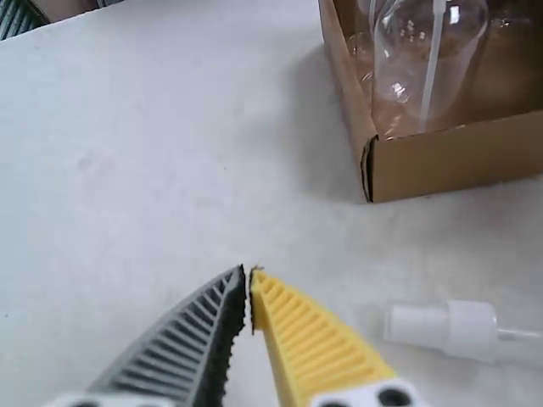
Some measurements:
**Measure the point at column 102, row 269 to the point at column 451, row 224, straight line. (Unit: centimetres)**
I get 23.6 centimetres.

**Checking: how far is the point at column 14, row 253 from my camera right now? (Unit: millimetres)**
I'd estimate 298 millimetres.

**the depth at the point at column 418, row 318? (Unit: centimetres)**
The camera is 19.6 centimetres from the point at column 418, row 318.

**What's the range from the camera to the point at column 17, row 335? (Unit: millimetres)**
Depth: 258 millimetres.

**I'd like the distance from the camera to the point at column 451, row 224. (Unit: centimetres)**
23.6 centimetres, roughly.

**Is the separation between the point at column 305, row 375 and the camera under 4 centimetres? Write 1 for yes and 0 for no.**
0

